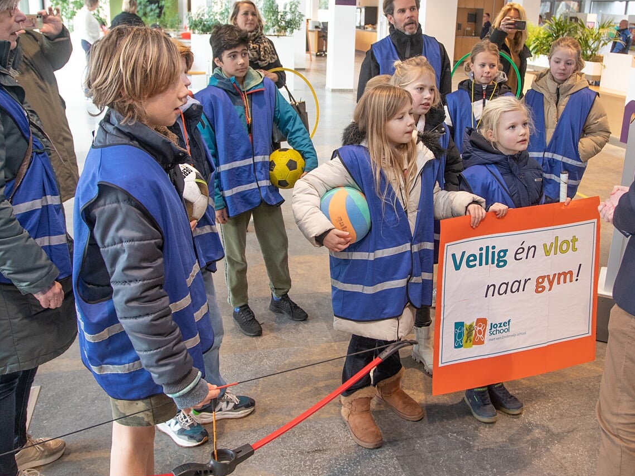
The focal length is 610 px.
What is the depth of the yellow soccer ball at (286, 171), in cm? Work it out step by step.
Endpoints: (286, 148), (286, 188)
Physical span ~ 21.2 cm
Span in the image = 188 - 148 = 40 px
Depth = focal length * physical span / span in the image = 610 * 21.2 / 40 = 323.3 cm
